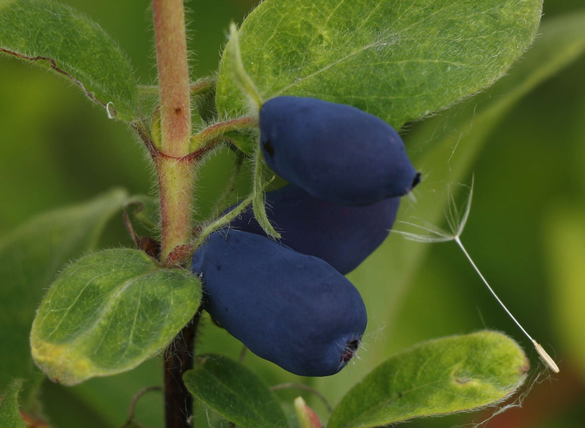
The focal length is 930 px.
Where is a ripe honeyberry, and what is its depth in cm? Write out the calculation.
Position in the image: (280, 302)
Edges: (198, 249), (356, 349)
Span in pixels = √((356 - 198)² + (349 - 249)²) = 187 px
Real span ≈ 1.7 cm
Distance = focal length × real span / span in pixels = 930 × 1.7 / 187 = 8.5 cm
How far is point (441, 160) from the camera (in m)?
0.12
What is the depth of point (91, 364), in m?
0.08
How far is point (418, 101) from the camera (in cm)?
9.3
